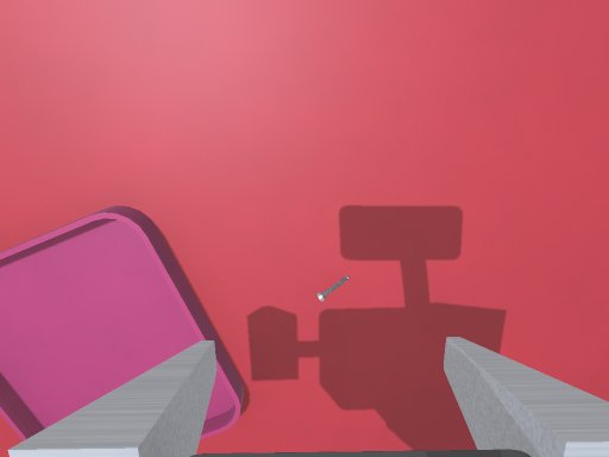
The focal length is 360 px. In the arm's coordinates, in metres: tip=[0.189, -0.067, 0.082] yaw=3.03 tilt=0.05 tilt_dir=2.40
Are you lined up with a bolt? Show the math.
Bolt: at (332, 288)
Going straight down, the gripper lands at: (317, 279)
Offset right in the picture ≈ 0.009 m
Offset up in the picture ≈ -0.005 m
Picture right, in the arm's axes = (cos(yaw), sin(yaw)) = (cos(3.03), sin(3.03)) = (-0.994, 0.111)
Picture up, in the arm's axes = (-sin(yaw), cos(yaw)) = (-0.111, -0.994)
Move = offset right · picture right + offset up · picture up = 0.009 · (-0.994, 0.111) + (-0.005) · (-0.111, -0.994) = (-0.008, 0.006) m
Target = tip + move = (0.189, -0.067) + (-0.008, 0.006) = (0.181, -0.061) m
Length of the move = √((-0.008)² + 0.006²) = 0.010 m
Lined up (within 0.02 m)? 0.010 < 0.02, so yes
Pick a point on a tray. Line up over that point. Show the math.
Tray: at (98, 320)
Going straight down, the gripper lands at: (317, 279)
Offset right in the picture ≈ -0.137 m
Offset up in the picture ≈ -0.023 m
Picture right, in the arm's axes = (cos(yaw), sin(yaw)) = (cos(3.03), sin(3.03)) = (-0.994, 0.111)
Picture up, in the arm's axes = (-sin(yaw), cos(yaw)) = (-0.111, -0.994)
Move = offset right · picture right + offset up · picture up = -0.137 · (-0.994, 0.111) + (-0.023) · (-0.111, -0.994) = (0.139, 0.008) m
Target = tip + move = (0.189, -0.067) + (0.139, 0.008) = (0.328, -0.059) m
Length of the move = √(0.139² + 0.008²) = 0.139 m
Lined up before the move (within 0.02 m)? 0.139 ≥ 0.02, so no
